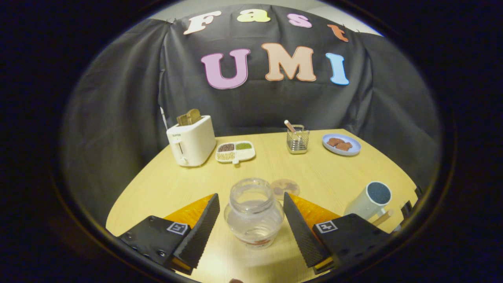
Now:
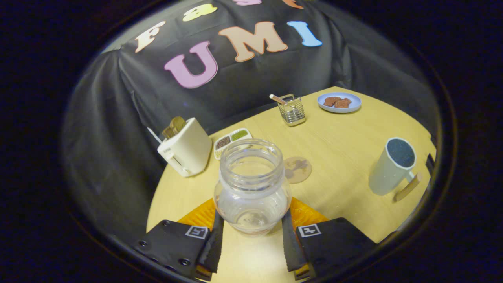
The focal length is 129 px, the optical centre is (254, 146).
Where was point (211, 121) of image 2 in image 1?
[221, 125]
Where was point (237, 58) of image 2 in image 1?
[267, 75]
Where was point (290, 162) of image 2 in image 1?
[283, 182]
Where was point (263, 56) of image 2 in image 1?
[291, 82]
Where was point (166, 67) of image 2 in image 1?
[202, 59]
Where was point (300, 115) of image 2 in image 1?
[303, 146]
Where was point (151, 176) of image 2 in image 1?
[143, 153]
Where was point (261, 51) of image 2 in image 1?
[290, 76]
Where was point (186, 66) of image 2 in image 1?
[220, 66]
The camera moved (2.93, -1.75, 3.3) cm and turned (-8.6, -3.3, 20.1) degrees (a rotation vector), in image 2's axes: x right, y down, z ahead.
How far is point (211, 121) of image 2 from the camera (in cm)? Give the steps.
In image 1: (221, 125)
Lens distortion: too large to triangulate
Estimated depth ≈ 68.5 cm
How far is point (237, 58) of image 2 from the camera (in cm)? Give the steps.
In image 1: (267, 75)
Lens distortion: too large to triangulate
Estimated depth ≈ 49.4 cm
